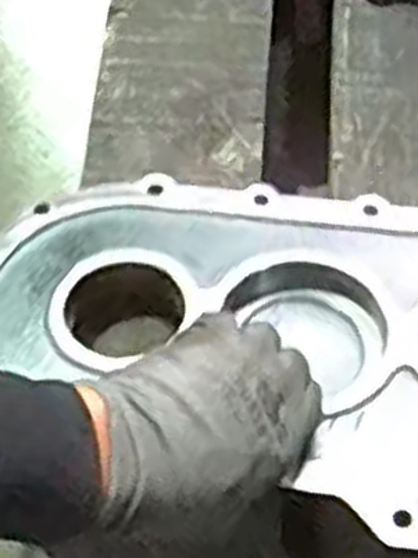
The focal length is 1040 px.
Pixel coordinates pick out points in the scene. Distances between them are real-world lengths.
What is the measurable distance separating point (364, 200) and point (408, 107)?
8.9 cm

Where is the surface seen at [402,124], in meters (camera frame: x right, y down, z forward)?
(0.135, -0.108, 0.712)

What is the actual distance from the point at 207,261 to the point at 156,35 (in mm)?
195

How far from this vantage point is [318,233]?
656 millimetres

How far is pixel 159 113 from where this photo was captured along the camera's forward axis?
72.4cm

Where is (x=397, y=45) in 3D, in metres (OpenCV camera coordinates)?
(0.137, -0.169, 0.734)

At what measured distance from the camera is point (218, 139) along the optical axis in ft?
2.347

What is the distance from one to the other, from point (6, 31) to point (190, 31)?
23.8cm

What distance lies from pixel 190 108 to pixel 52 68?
21.8cm

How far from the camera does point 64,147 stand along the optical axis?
88.0cm

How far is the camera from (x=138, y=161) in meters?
0.710

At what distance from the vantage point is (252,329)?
0.542 m

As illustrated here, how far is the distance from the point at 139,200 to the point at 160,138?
57 mm

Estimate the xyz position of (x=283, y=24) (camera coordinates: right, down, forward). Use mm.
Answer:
(63, -214, 853)

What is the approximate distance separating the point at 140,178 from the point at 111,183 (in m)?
0.020

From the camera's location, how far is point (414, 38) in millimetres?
737

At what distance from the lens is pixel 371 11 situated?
0.743 m

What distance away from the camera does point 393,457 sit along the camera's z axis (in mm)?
566
